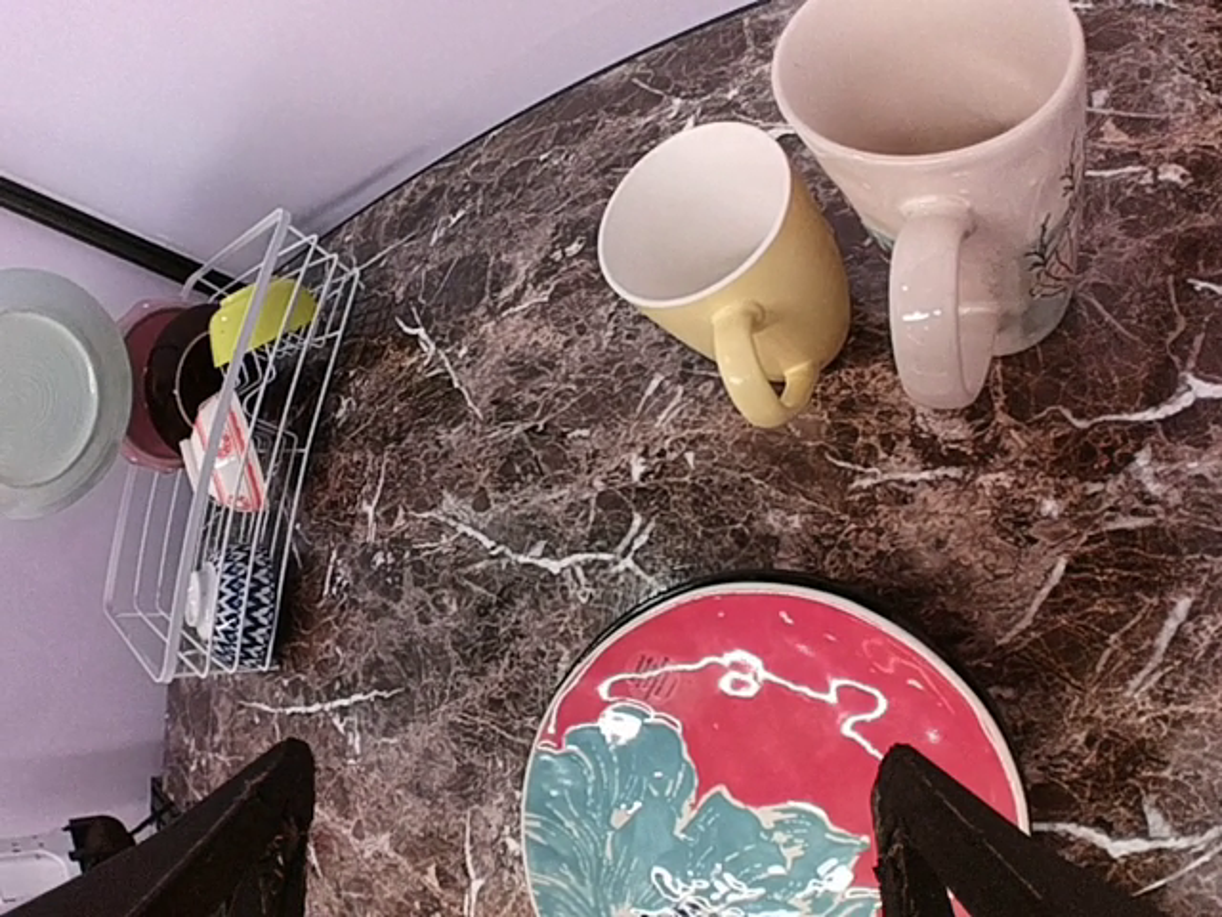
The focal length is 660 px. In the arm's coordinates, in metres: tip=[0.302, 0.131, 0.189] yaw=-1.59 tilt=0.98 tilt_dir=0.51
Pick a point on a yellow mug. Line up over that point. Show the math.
Yellow mug: at (715, 239)
Spot straight below the gripper: (856, 722)
Offset right in the picture: about -0.022 m
Offset up in the picture: about 0.190 m
Picture right, in the arm's axes = (cos(yaw), sin(yaw)) = (cos(-1.59), sin(-1.59)) = (-0.019, -1.000)
Picture up, in the arm's axes = (-sin(yaw), cos(yaw)) = (1.000, -0.019)
Move = offset right * picture right + offset up * picture up = -0.022 * (-0.019, -1.000) + 0.190 * (1.000, -0.019) = (0.190, 0.018) m
New position = tip + move = (0.302, 0.131) + (0.190, 0.018) = (0.492, 0.149) m
Length of the move = sqrt(0.190^2 + 0.018^2) = 0.191 m
Lined up to begin with (within 0.02 m)? 0.191 >= 0.02, so no
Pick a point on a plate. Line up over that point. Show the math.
Plate: at (701, 768)
Spot straight below the gripper: (856, 722)
Offset right in the picture: about -0.067 m
Offset up in the picture: about -0.017 m
Picture right, in the arm's axes = (cos(yaw), sin(yaw)) = (cos(-1.59), sin(-1.59)) = (-0.019, -1.000)
Picture up, in the arm's axes = (-sin(yaw), cos(yaw)) = (1.000, -0.019)
Move = offset right * picture right + offset up * picture up = -0.067 * (-0.019, -1.000) + (-0.017) * (1.000, -0.019) = (-0.016, 0.067) m
New position = tip + move = (0.302, 0.131) + (-0.016, 0.067) = (0.286, 0.198) m
Length of the move = sqrt((-0.016)^2 + 0.067^2) = 0.069 m
Lined up to begin with (within 0.02 m)? 0.069 >= 0.02, so no
